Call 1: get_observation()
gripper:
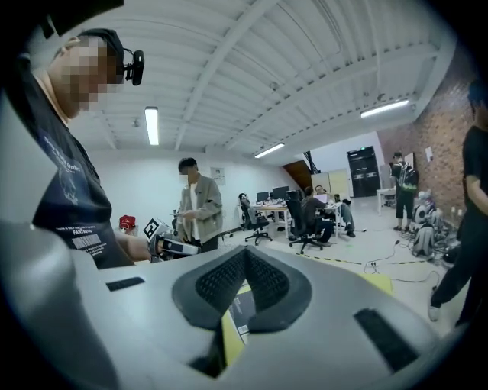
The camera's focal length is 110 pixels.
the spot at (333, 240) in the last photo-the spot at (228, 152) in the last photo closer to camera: the spot at (333, 240) in the last photo
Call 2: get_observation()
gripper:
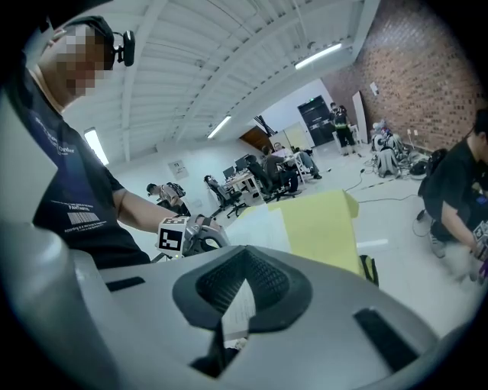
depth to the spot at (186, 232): 0.26 meters
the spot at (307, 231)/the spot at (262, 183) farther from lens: the spot at (262, 183)
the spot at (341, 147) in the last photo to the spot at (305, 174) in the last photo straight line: 1.74 meters
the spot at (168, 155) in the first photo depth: 2.90 meters
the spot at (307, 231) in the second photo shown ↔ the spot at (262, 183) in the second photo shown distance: 1.86 meters
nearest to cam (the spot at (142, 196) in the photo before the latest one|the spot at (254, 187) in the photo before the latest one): the spot at (142, 196) in the photo before the latest one
